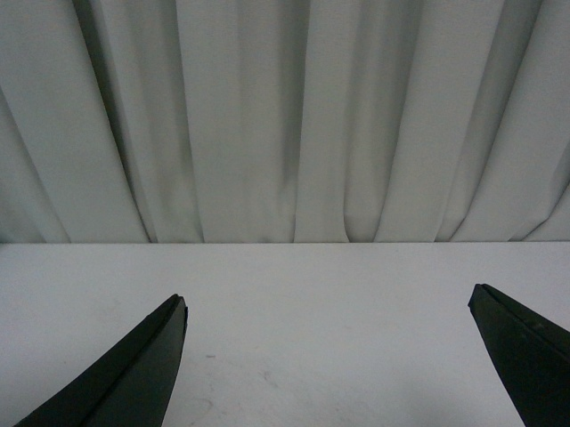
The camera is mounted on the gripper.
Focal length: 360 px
At what distance from the camera does the spot at [36, 194] appear?
20.2 inches
At what distance from the camera does the spot at [411, 75] appear?
15.4 inches
At what distance from the camera does the spot at [511, 85] appear?
16.4 inches
At what distance from the camera does the spot at [550, 103] appear?
15.9 inches
At what distance from the camera does the spot at [37, 303] appear?
17.9 inches
